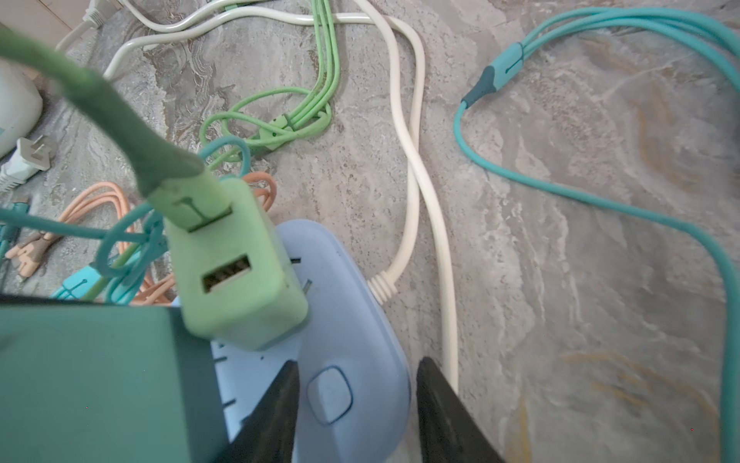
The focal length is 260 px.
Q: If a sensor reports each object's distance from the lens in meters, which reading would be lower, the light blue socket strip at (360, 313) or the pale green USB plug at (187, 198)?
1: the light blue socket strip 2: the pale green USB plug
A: 2
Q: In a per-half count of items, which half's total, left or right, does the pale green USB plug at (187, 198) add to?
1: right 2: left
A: 2
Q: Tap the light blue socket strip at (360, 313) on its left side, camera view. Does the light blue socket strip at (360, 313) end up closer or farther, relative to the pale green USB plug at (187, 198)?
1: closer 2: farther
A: 2
